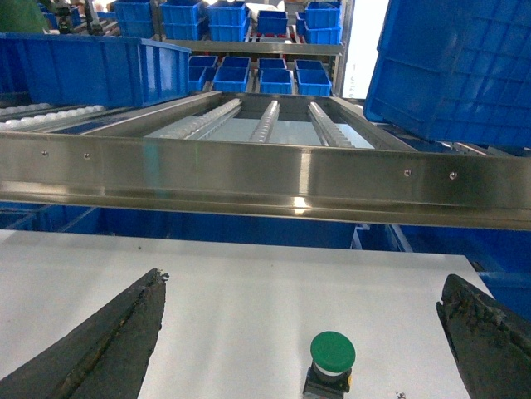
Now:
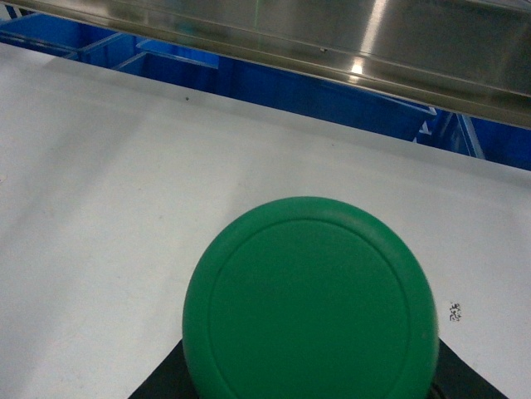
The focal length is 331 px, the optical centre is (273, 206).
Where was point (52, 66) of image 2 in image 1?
[12, 240]
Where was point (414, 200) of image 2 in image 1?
[349, 301]
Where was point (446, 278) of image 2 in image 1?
[390, 369]
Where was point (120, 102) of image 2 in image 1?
[77, 262]
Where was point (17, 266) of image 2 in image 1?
out of view
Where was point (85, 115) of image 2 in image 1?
[43, 280]
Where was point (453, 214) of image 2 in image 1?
[384, 307]
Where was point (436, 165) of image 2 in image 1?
[362, 265]
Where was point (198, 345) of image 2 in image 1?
on the gripper
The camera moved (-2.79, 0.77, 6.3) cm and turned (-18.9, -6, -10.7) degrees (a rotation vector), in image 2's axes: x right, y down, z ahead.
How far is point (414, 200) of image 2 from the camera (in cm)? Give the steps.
Match in image 1: (349, 301)
Lens distortion: small
With the camera's turn undone = (349, 301) rotated by (18.9, 6, 10.7) degrees = (373, 206)
Parallax in x = 373 - 414 = -41 px
Pixels from centre = 373 - 273 = 100 px
Depth = (focal length * move right - pixels from centre * move ahead) / parallax = (331 * (-2.79) - 100 * 6.3) / (-41) = (-923.49 - 630) / (-41) = -1553.49 / (-41) = 37.9 cm
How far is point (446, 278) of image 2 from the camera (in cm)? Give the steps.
Match in image 1: (390, 369)
Lens distortion: small
With the camera's turn undone = (390, 369) rotated by (18.9, 6, 10.7) degrees = (395, 272)
Parallax in x = 395 - 446 = -51 px
Pixels from centre = 395 - 273 = 122 px
Depth = (focal length * move right - pixels from centre * move ahead) / parallax = (331 * (-2.79) - 122 * 6.3) / (-51) = (-923.49 - 768.6) / (-51) = -1692.09 / (-51) = 33.2 cm
